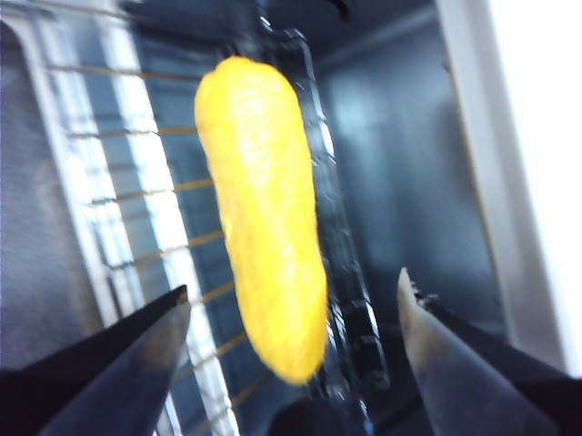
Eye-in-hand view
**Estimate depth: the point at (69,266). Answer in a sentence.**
The camera sees the point at (69,266) at a depth of 20.2 cm.

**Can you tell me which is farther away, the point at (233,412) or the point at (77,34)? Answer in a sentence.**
Of the point at (233,412) and the point at (77,34), the camera is farther from the point at (77,34).

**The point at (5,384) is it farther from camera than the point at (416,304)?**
No

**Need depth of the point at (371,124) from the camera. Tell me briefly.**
The point at (371,124) sits 28.6 cm from the camera.

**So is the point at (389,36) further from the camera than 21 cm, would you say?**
Yes

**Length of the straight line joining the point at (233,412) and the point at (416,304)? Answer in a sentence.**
Measured point to point, the point at (233,412) and the point at (416,304) are 5.4 cm apart.

